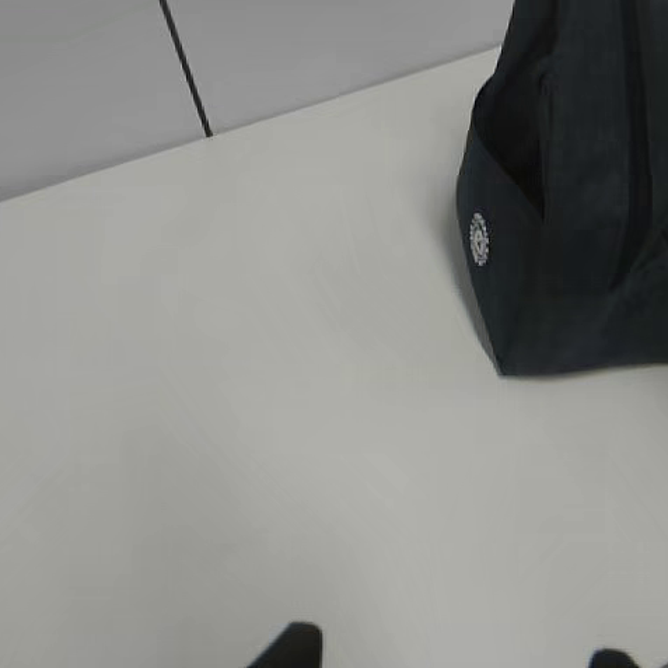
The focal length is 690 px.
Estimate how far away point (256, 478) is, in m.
0.395
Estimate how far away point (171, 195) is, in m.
0.578
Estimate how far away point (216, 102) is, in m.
0.613
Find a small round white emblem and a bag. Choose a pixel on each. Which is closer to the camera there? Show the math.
Small round white emblem: at (476, 227), depth ≈ 43.8 cm
Bag: at (608, 111), depth ≈ 33.5 cm
Comparison: 33.5 < 43.8
Closer to the camera: bag
